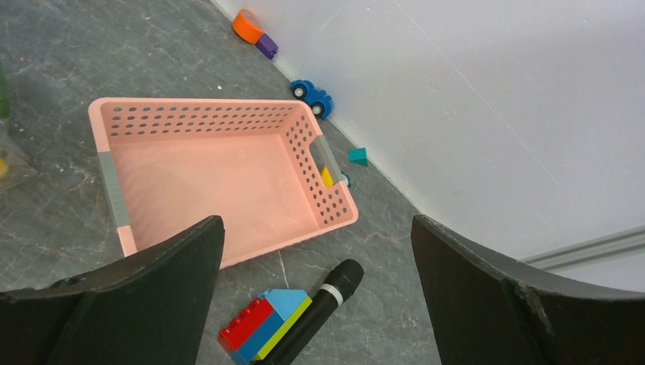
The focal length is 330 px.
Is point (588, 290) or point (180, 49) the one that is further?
point (180, 49)

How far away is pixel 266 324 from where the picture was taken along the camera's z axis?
0.385m

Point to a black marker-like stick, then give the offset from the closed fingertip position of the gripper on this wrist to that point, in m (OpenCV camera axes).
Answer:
(319, 308), offset (0.000, 0.147, 0.281)

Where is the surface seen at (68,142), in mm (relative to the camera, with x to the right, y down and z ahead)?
(-298, -48, 384)

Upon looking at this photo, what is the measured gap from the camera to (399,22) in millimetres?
540

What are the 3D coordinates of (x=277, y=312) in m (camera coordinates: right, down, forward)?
(-0.053, 0.157, 0.399)

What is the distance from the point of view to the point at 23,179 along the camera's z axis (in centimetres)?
34.4

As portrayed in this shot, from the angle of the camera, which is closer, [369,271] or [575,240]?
[369,271]

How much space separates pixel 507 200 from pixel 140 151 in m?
0.631

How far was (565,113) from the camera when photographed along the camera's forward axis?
506mm

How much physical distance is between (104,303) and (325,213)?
451 mm

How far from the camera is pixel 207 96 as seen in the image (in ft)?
1.733

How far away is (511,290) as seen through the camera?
7.2 cm

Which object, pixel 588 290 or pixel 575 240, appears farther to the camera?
pixel 575 240

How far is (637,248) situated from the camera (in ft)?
1.776

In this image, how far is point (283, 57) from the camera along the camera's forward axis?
0.673 metres

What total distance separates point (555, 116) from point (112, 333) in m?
0.625

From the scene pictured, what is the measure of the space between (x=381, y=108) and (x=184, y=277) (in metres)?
0.586
